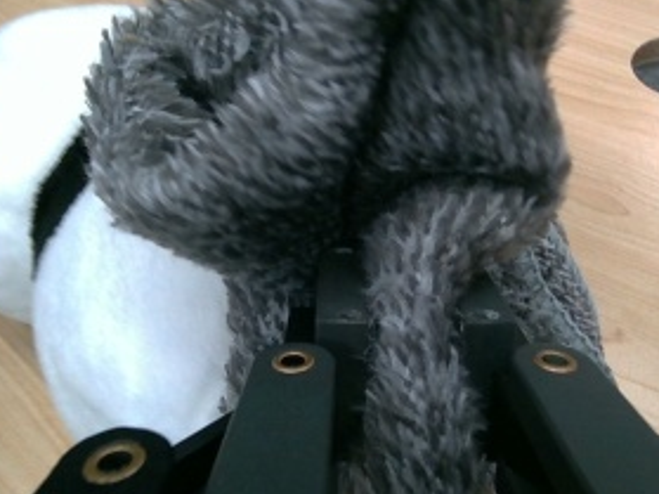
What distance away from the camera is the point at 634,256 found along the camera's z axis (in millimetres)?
218

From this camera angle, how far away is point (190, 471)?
6.6 centimetres

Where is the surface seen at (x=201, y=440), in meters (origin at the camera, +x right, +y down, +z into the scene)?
(-0.017, 0.026, 0.069)

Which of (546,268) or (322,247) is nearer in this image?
(322,247)

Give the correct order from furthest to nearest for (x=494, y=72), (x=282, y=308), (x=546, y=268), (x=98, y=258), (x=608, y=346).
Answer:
1. (x=608, y=346)
2. (x=98, y=258)
3. (x=546, y=268)
4. (x=282, y=308)
5. (x=494, y=72)

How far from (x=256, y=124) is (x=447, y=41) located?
3.2 cm

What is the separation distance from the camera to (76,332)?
149mm

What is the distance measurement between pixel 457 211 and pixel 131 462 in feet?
0.187

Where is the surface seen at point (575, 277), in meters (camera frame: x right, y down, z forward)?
(0.063, 0.008, 0.128)

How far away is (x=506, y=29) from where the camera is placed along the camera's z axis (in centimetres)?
7.1

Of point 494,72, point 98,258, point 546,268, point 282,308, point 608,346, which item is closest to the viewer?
point 494,72

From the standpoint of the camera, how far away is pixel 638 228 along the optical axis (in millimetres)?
225

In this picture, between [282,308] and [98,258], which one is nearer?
[282,308]

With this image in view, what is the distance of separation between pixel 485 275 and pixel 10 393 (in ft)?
0.778

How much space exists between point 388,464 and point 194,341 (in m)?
0.066

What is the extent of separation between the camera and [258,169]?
8.4 cm

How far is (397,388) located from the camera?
0.074 meters

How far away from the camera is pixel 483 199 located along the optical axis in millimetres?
81

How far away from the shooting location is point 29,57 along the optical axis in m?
0.194

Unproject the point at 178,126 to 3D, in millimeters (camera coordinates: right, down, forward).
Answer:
(-27, -21, 92)

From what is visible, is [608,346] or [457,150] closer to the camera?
[457,150]

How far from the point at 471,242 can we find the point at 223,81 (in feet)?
0.170

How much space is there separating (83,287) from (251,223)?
0.278 feet
